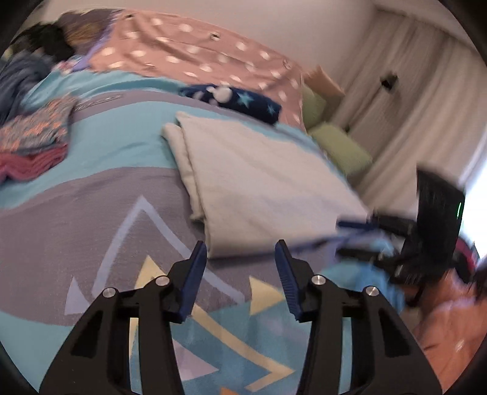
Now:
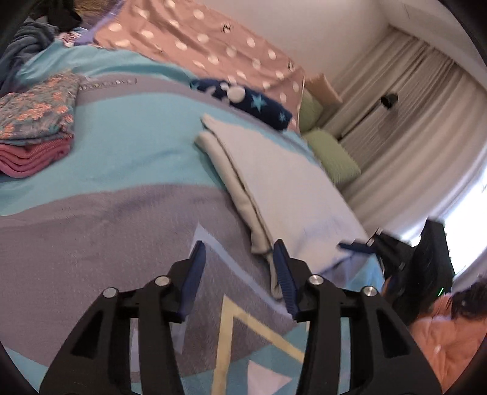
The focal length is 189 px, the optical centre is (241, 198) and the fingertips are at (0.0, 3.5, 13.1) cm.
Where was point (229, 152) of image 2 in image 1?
[187, 138]
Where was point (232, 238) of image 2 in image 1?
[172, 209]
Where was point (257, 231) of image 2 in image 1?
[193, 196]
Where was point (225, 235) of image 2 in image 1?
[164, 205]
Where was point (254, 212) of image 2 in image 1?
[193, 182]
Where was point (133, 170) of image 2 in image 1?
[104, 160]
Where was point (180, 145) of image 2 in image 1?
[149, 138]
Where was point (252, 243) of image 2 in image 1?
[192, 211]
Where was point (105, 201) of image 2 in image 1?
[79, 184]
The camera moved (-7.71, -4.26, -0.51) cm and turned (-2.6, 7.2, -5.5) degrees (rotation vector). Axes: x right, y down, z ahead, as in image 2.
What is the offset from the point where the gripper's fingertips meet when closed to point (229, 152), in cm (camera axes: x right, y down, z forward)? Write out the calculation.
In image 1: (187, 138)
Lens distortion: small
Corrected for the turn = (187, 138) rotated by (2.6, -7.2, 5.5) degrees = (166, 119)
Disparity in x = 166 - 229 = -63 px
Pixels from centre = 166 - 241 = -75 px
Depth = (focal length × move right - pixels from centre × move ahead) / disparity = (189 × (-7.71) - (-75) × (-0.51)) / (-63) = (-1457.19 - 38.25) / (-63) = -1495.44 / (-63) = 23.7 cm
Right of the camera = (x - centre x) × depth / focal length = (229 - 241) × 23.7 / 189 = -1.5 cm
Down from the camera = (y - centre y) × depth / focal length = (152 - 198) × 23.7 / 189 = -5.8 cm
From the fingertips = (right, down, depth) - fingertips = (-1.5, -5.8, 23.7) - (0.0, 3.5, 13.1) = (-1.5, -9.3, 10.6) cm
Between the fingers? no
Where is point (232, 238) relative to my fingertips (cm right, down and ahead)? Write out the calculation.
In image 1: (172, 209)
Lens distortion: small
Corrected for the turn = (172, 209) rotated by (2.6, -7.2, 5.5) degrees = (143, 193)
Disparity in x = 143 - 232 = -89 px
Pixels from centre = 143 - 241 = -98 px
Depth = (focal length × move right - pixels from centre × move ahead) / disparity = (189 × (-7.71) - (-98) × (-0.51)) / (-89) = (-1457.19 - 49.98) / (-89) = -1507.17 / (-89) = 16.9 cm
Right of the camera = (x - centre x) × depth / focal length = (232 - 241) × 16.9 / 189 = -0.8 cm
Down from the camera = (y - centre y) × depth / focal length = (238 - 198) × 16.9 / 189 = 3.6 cm
From the fingertips = (right, down, depth) - fingertips = (-0.8, 3.6, 16.9) - (0.0, 3.5, 13.1) = (-0.8, 0.1, 3.8) cm
Between the fingers? no
